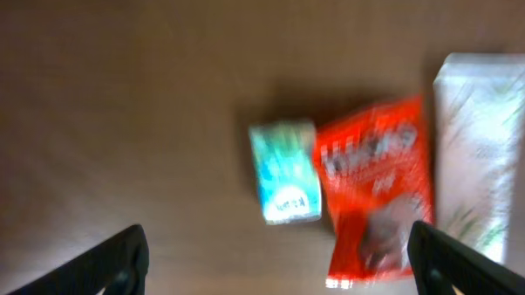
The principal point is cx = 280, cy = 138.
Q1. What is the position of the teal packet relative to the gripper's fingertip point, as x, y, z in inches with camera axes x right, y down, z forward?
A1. [0.1, -1.3, 4.5]

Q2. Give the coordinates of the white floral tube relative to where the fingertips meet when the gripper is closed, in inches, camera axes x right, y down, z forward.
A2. [6.4, -3.0, 5.0]

